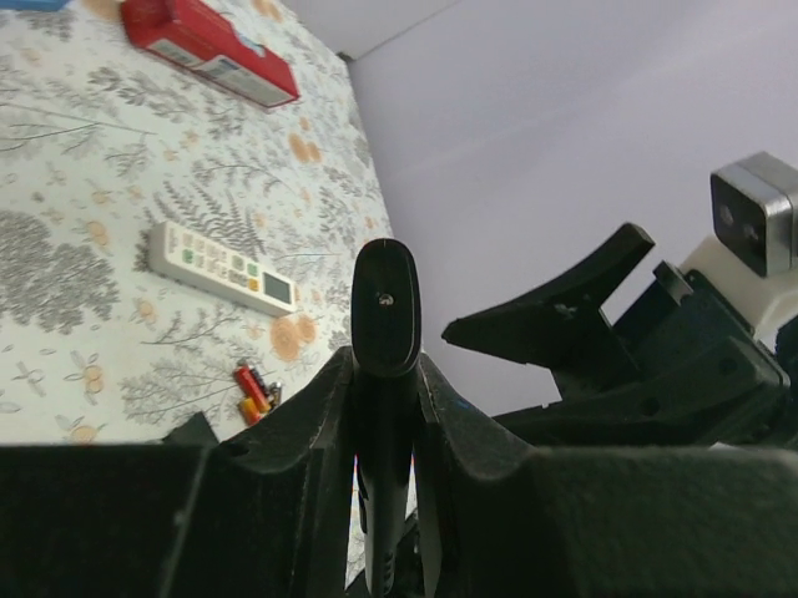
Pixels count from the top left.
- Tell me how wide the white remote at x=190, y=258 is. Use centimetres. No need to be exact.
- 4 centimeters.
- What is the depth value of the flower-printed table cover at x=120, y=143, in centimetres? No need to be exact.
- 35 centimeters.
